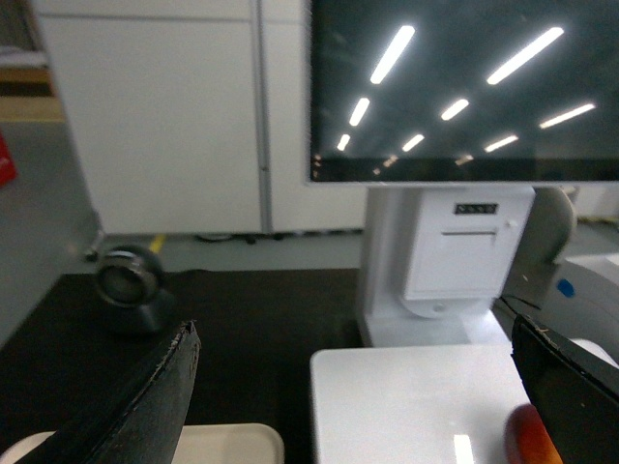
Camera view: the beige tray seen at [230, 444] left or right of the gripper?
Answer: Left.
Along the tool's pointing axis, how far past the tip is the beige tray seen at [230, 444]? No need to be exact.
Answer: Approx. 18 centimetres.
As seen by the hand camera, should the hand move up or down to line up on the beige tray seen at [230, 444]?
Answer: Down.
